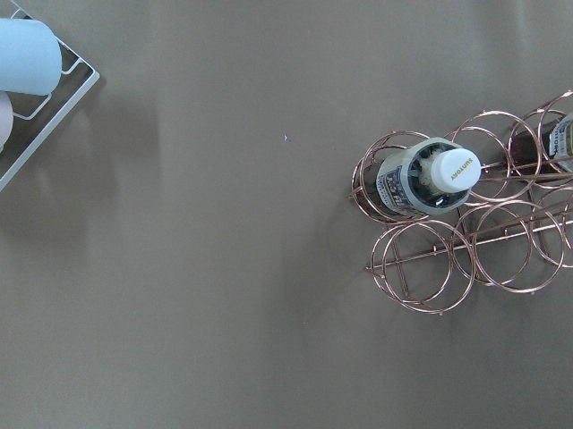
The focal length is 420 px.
estimated depth of the spot at (x=447, y=355) (cm): 48.8
lens-to-spot at (x=31, y=126) distance (cm): 50.7
the spot at (x=1, y=280) camera depth (cm): 49.8
the spot at (x=121, y=197) z distance from camera (cm): 50.3
depth reading for the spot at (x=457, y=57) (cm): 51.0
